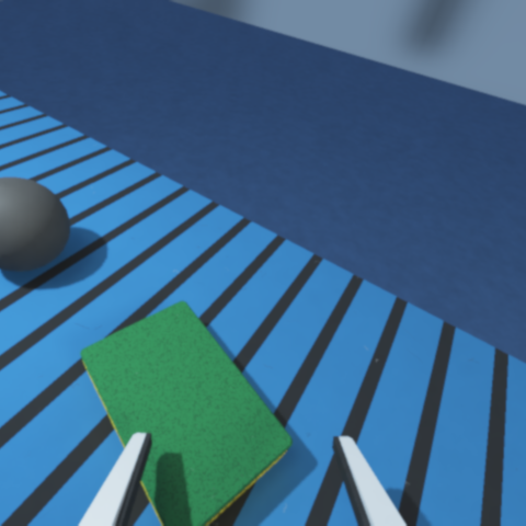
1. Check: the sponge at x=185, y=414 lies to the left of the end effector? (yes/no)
Yes.
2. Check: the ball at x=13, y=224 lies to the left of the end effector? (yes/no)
Yes.
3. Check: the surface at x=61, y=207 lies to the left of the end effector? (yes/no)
Yes.
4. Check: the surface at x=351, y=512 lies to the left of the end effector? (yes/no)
No.
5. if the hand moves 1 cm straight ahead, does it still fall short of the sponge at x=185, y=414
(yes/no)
Yes.
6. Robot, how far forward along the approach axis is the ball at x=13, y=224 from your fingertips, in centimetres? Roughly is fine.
Approx. 9 cm.
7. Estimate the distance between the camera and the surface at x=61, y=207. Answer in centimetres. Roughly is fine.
Looks like 24 cm.
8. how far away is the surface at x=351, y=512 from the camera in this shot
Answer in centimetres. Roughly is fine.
Estimated at 17 cm.
